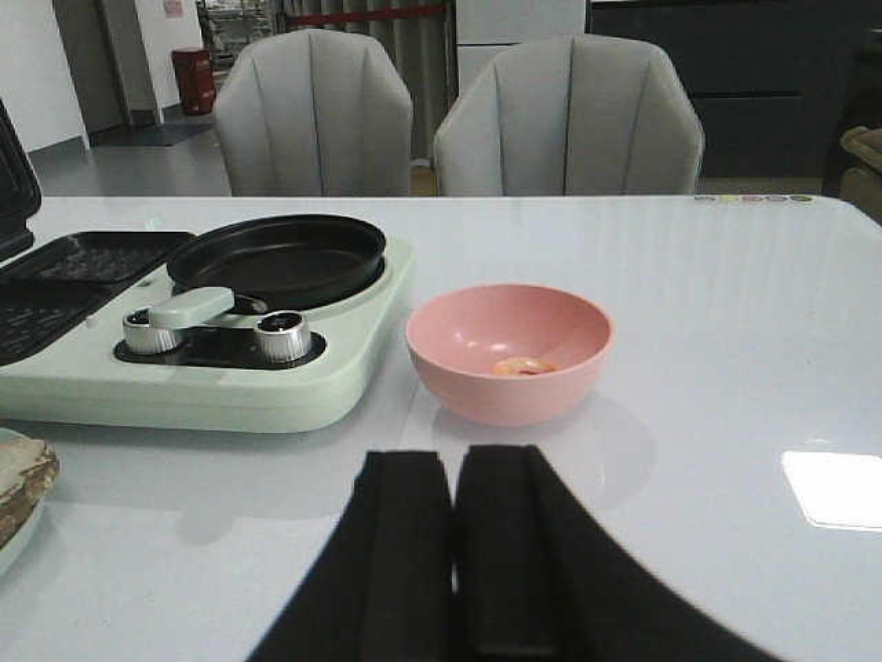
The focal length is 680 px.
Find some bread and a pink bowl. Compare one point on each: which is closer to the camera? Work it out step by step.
Bread: pixel (29, 462), depth ≈ 35.2 cm
Pink bowl: pixel (466, 330), depth ≈ 48.2 cm
Depths: 35.2 < 48.2
Closer to the camera: bread
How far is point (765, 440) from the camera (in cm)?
41.0
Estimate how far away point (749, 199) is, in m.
0.835
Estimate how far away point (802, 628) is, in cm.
29.2
